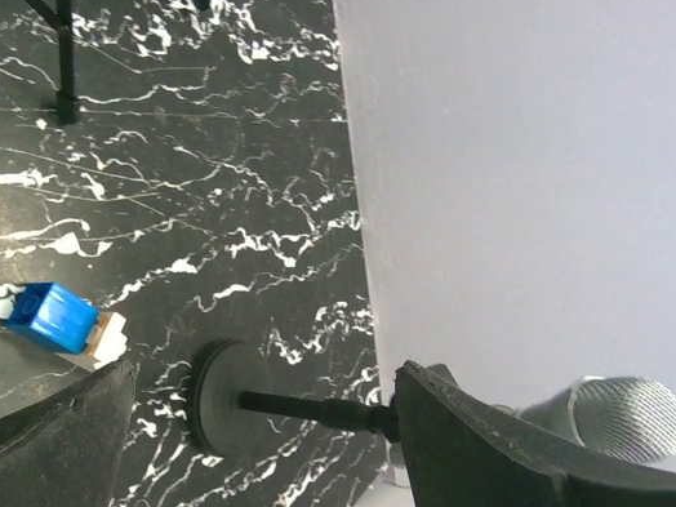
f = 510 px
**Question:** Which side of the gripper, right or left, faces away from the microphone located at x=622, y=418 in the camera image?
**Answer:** left

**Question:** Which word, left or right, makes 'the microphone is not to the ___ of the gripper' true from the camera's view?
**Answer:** left

